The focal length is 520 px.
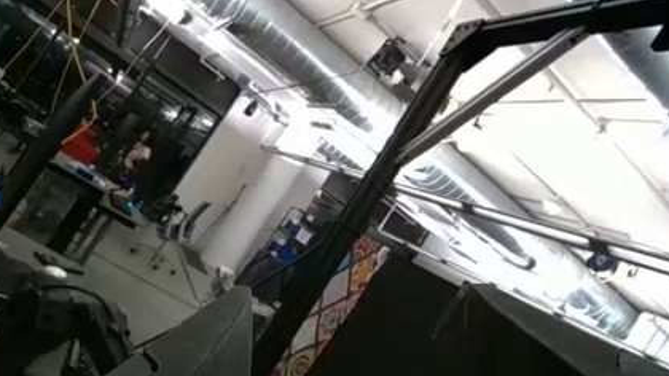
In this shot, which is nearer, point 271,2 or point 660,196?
point 660,196

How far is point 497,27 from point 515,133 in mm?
3679

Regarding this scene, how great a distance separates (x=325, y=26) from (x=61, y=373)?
4.110 m

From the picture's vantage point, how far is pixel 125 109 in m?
5.315

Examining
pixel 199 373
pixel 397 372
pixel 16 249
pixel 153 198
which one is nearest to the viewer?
pixel 199 373

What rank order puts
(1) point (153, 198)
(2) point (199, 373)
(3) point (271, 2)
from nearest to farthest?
(2) point (199, 373) → (3) point (271, 2) → (1) point (153, 198)

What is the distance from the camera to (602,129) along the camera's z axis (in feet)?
11.444

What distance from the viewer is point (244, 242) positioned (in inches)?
226.77

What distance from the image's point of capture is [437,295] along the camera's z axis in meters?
3.474

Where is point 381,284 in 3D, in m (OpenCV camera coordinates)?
(0.341, 0.713, 3.802)

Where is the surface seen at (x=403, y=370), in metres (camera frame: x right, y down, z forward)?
(0.444, 1.180, 3.301)

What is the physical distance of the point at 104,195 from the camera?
346.6 cm

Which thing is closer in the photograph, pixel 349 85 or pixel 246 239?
pixel 349 85

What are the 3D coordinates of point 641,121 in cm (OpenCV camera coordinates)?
(185.5, -39.8, 321.1)

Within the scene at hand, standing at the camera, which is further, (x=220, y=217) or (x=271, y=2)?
(x=220, y=217)

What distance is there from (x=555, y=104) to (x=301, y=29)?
7.519ft

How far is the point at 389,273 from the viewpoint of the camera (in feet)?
12.470

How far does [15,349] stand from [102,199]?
10.291 ft

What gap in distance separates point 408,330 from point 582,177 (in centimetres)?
196.2

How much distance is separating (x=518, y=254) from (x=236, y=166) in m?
3.182

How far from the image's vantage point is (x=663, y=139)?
8.229ft

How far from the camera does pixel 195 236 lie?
5.741 meters

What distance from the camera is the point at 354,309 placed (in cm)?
381.4
